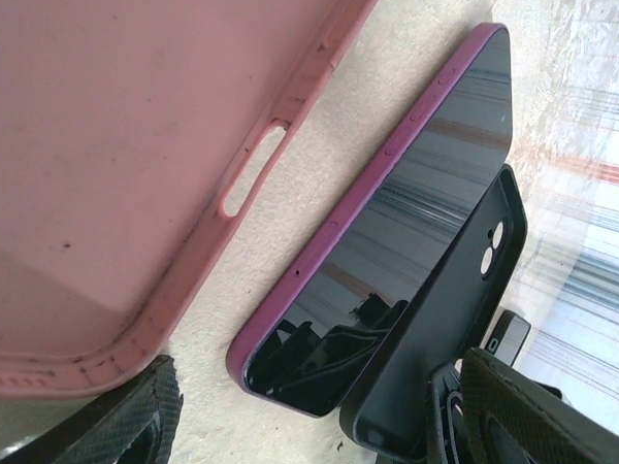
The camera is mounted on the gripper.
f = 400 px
Q1. Of the two, the surface at column 582, row 285 and the surface at column 554, row 21, which is closest to the camera?
A1. The surface at column 554, row 21, by the look of it.

Q2. Which of these two is further from the camera: the surface at column 481, row 230, the surface at column 263, row 74?
A2. I think the surface at column 481, row 230.

Q3. Guess how far the surface at column 463, row 27 is from the lens.
A3. Close to 5.3 in.

